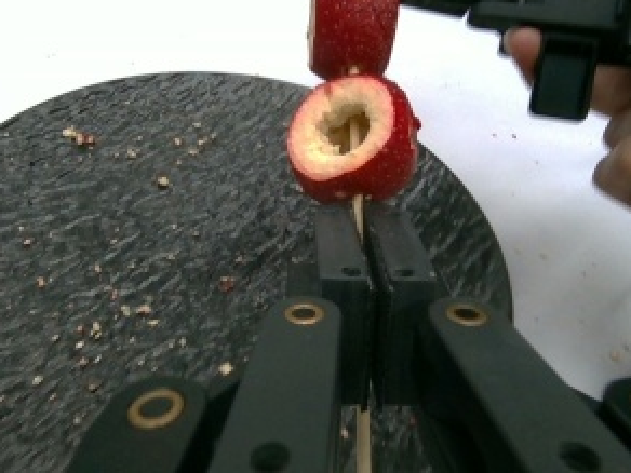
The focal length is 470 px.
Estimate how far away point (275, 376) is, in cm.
5.9
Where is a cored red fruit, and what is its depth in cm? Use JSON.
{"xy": [338, 171], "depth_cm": 9.7}
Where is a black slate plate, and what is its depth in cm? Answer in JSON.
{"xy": [85, 279], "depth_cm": 15.7}
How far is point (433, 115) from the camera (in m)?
0.304
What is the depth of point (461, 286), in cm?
17.7
